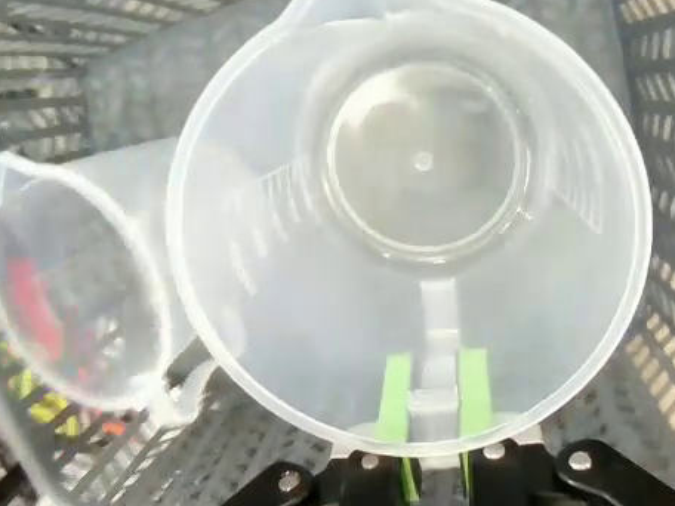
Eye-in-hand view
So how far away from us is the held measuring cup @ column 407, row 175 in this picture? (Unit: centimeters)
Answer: About 21.0 centimeters
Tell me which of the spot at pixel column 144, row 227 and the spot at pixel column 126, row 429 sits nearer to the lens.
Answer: The spot at pixel column 144, row 227
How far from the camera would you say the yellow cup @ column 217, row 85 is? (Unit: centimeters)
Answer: Can't see any yellow cup
